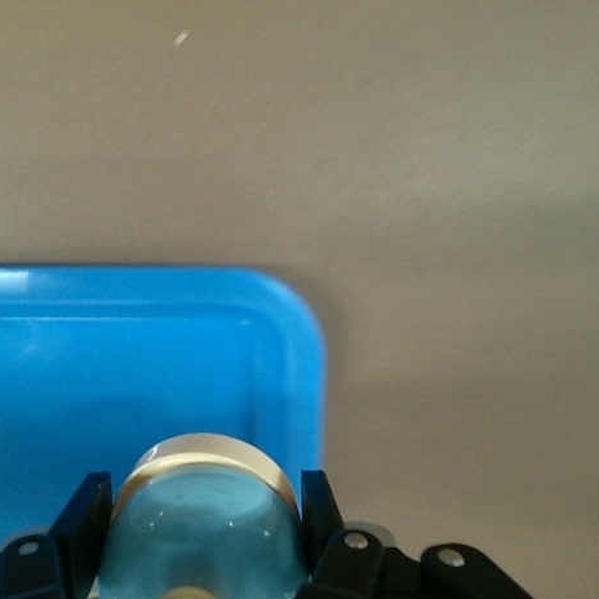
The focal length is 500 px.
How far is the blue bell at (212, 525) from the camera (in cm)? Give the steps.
True span: about 5.3 cm
Edges: (110, 525), (300, 525)
Apparent span = 300 - 110 = 190 px
Distance from the camera = focal length * true span / apparent span = 500 * 5.3 / 190 = 13.9 cm
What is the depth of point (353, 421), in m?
0.232
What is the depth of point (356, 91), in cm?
20.9
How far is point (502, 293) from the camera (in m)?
0.223
